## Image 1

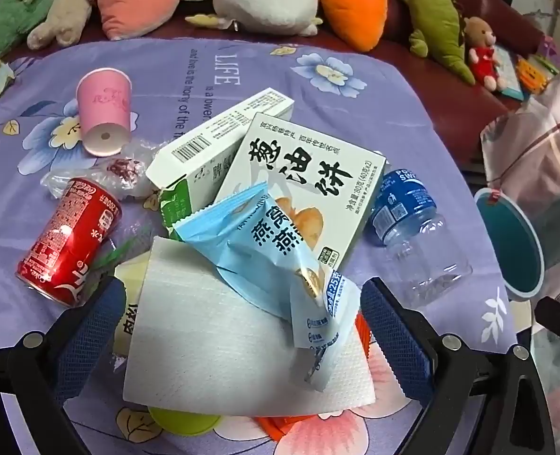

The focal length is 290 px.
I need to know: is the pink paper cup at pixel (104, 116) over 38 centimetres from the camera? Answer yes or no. no
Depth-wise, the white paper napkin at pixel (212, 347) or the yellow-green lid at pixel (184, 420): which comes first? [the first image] the white paper napkin
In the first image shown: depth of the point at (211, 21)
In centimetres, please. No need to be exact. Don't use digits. fifty-six centimetres
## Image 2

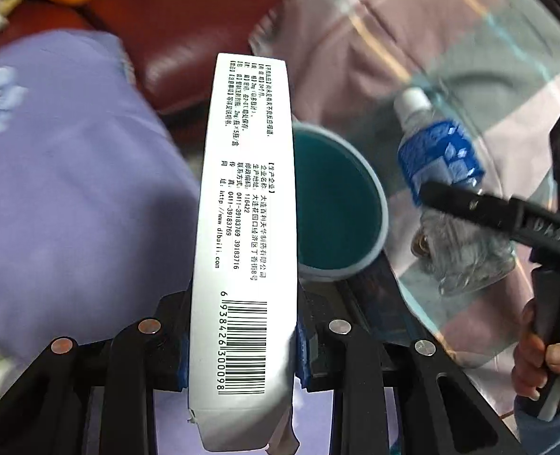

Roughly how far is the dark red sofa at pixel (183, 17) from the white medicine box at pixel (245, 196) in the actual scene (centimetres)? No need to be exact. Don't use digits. fifty-eight centimetres
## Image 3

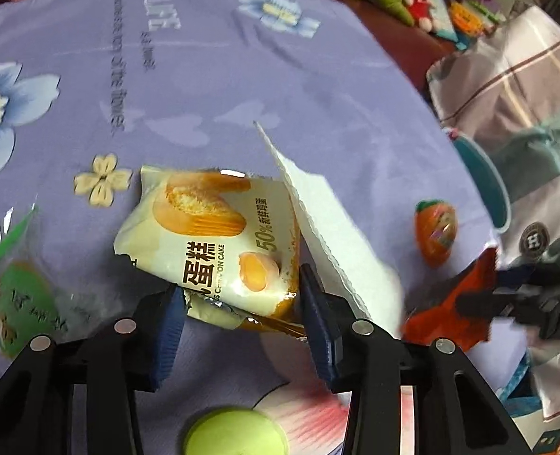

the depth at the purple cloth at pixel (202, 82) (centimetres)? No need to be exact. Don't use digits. twenty-three centimetres
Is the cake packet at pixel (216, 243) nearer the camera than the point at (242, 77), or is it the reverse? the cake packet at pixel (216, 243)
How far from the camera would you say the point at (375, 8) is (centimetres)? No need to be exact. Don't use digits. seventy-two centimetres
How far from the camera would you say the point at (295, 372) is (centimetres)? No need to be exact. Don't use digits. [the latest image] sixteen centimetres
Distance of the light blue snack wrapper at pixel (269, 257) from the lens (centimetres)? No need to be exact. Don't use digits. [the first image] fourteen centimetres
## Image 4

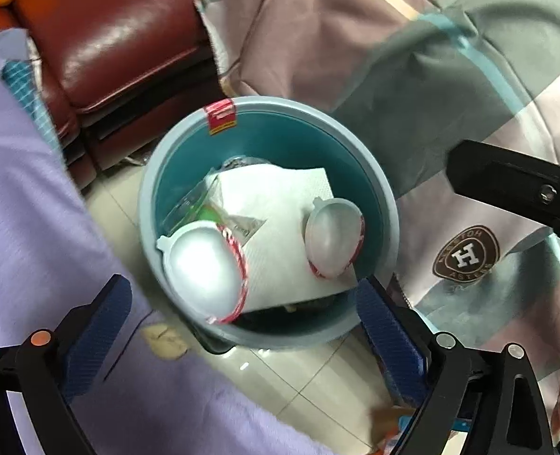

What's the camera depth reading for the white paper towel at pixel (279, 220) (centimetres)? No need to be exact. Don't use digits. twenty-six centimetres
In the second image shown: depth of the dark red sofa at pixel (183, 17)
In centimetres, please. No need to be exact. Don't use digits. forty-six centimetres
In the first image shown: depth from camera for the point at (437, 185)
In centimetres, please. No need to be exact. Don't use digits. thirty-four centimetres
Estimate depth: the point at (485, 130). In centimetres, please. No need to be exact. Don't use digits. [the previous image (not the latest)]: fifty-two centimetres
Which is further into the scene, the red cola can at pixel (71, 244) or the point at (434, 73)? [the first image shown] the point at (434, 73)
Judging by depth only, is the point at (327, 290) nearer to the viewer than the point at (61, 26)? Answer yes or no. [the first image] yes
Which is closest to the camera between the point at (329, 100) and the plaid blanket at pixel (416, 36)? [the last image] the plaid blanket at pixel (416, 36)
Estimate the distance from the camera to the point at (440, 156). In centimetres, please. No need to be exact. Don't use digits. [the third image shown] thirty-one centimetres
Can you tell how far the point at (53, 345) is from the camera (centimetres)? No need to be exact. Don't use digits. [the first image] six centimetres
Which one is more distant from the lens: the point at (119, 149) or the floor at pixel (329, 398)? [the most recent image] the floor at pixel (329, 398)
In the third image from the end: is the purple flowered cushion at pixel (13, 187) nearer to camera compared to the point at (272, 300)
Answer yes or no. no
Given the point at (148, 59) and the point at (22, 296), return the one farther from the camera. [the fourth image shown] the point at (148, 59)
